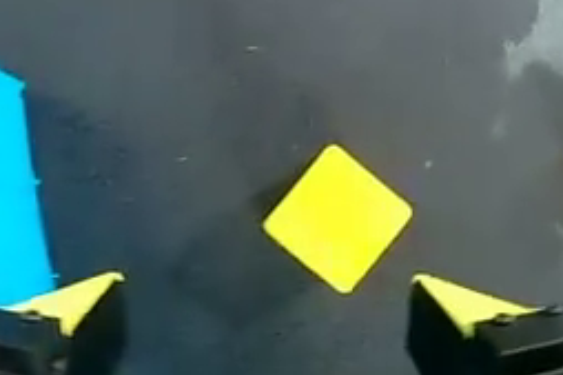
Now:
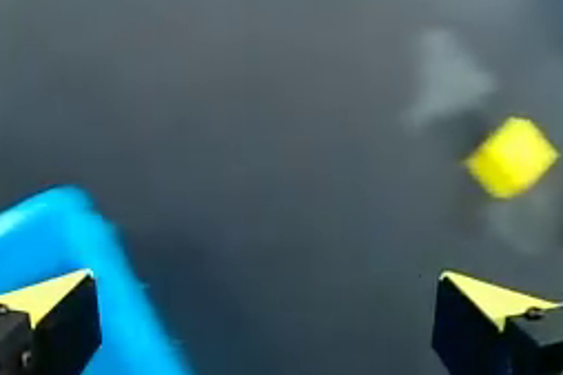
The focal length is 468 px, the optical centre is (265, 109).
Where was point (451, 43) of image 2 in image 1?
out of view
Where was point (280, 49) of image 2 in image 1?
out of view
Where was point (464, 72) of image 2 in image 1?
out of view
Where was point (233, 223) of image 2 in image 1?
[196, 139]
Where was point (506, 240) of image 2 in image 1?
out of view
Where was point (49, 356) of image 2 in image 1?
on the gripper
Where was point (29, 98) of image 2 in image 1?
out of view
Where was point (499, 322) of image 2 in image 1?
on the gripper
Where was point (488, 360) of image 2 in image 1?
on the gripper
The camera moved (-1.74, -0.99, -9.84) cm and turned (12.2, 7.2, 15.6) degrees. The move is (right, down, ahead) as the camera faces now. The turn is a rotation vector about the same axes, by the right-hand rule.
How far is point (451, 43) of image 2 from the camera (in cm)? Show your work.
Match in image 1: out of view, so can't triangulate
Depth ≈ 29.4 cm
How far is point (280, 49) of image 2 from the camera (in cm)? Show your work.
Match in image 1: out of view, so can't triangulate
Depth ≈ 28.9 cm
